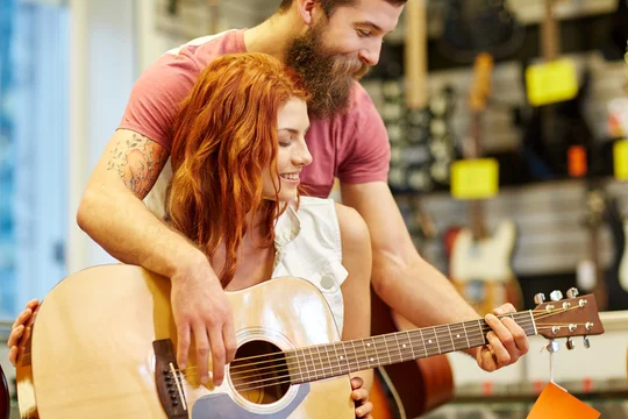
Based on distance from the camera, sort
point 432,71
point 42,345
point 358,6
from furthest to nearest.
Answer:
point 432,71, point 358,6, point 42,345

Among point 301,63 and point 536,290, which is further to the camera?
point 536,290

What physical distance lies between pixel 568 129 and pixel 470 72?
0.83 metres

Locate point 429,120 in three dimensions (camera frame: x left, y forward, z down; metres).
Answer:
(-0.65, 5.33, -0.50)

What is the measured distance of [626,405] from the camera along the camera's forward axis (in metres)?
2.62

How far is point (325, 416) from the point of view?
166 cm

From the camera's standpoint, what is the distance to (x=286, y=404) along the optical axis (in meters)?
1.65

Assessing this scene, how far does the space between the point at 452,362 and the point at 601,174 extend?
6.70ft

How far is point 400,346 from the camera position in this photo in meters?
1.73

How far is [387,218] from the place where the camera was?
2235 millimetres

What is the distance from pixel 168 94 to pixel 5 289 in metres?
2.90

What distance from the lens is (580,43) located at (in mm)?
5242

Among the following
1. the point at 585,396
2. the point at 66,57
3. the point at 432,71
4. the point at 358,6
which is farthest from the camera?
the point at 432,71

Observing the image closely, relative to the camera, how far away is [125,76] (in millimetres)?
4734

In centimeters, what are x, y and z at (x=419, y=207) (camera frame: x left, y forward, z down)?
(-59, 532, -1)

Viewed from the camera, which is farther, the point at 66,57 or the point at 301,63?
the point at 66,57

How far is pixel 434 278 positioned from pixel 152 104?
74cm

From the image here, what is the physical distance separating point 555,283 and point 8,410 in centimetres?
384

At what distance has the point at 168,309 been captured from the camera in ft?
5.40

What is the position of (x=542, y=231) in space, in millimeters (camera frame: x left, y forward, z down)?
(-1276, 5274, 120)

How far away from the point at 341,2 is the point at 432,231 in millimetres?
3370

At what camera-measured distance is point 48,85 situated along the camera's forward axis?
4765mm

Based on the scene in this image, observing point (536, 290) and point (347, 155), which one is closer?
point (347, 155)
